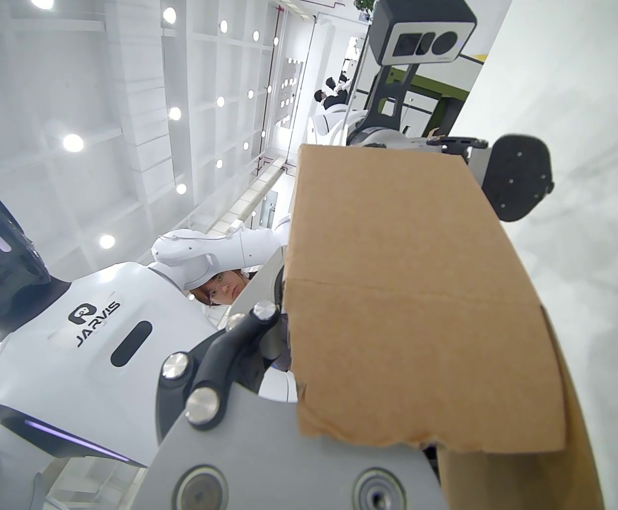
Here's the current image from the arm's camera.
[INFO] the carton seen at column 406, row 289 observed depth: 0.2 feet
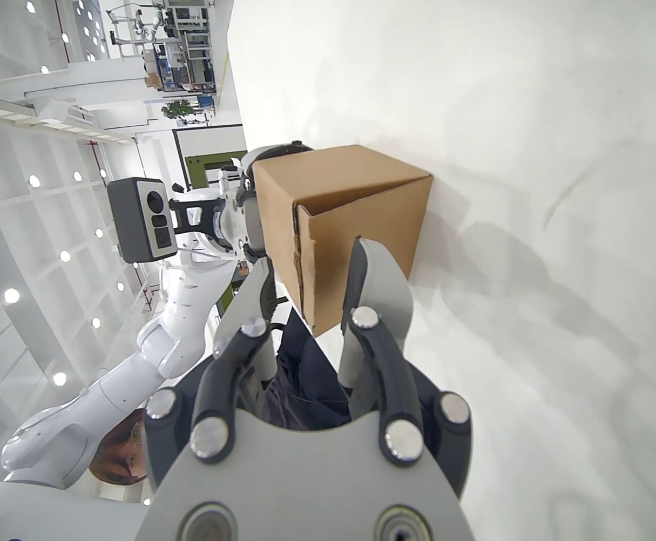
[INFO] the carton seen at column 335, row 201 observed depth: 0.4 feet
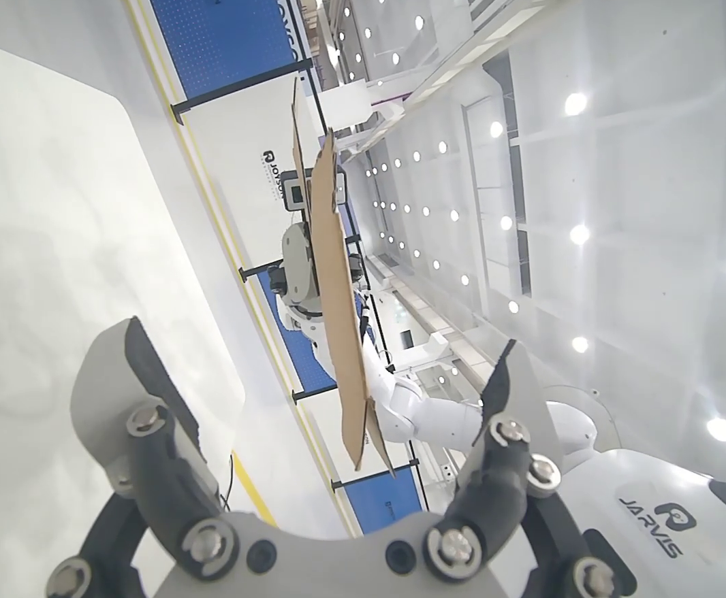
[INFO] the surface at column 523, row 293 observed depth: 17.6 feet
